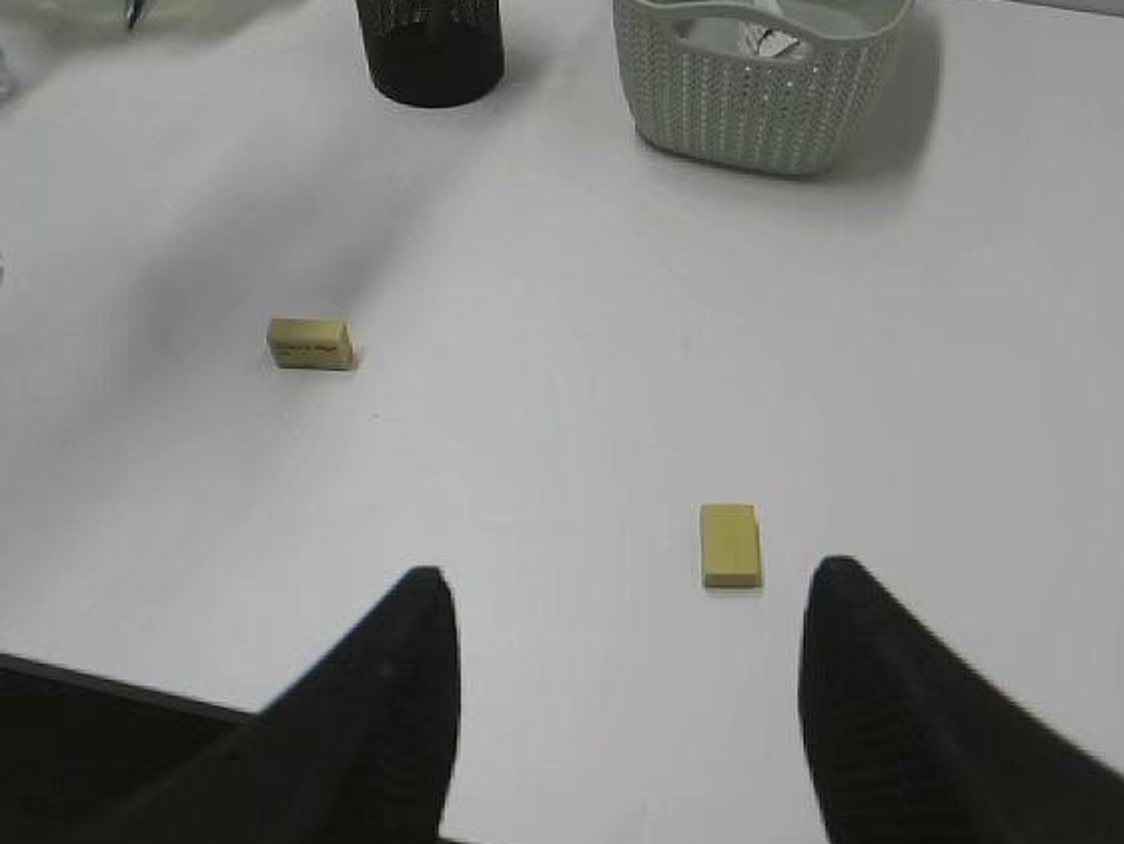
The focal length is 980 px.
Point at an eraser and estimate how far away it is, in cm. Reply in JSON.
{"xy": [732, 546], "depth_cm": 37.7}
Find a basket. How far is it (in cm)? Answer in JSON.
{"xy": [714, 101], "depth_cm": 49.4}
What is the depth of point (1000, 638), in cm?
36.8
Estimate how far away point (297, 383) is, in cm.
43.3
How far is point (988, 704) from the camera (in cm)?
8.6
